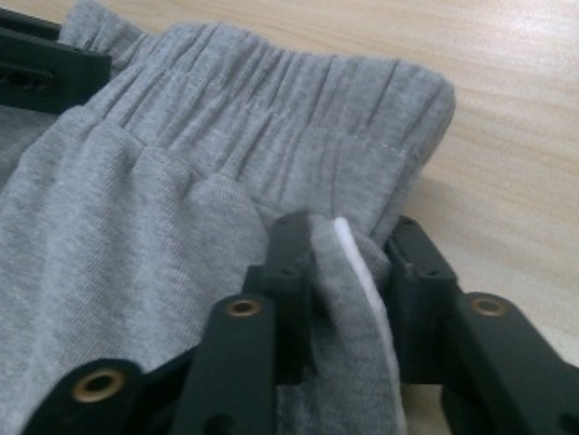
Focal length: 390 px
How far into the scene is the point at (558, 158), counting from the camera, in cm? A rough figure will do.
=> 12 centimetres
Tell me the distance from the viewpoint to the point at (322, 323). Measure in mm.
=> 81 millimetres
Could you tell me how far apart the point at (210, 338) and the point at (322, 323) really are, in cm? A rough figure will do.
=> 3 centimetres
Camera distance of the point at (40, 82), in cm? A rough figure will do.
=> 14 centimetres
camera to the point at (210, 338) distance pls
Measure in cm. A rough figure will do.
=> 6 centimetres
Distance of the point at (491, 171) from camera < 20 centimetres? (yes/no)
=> Yes
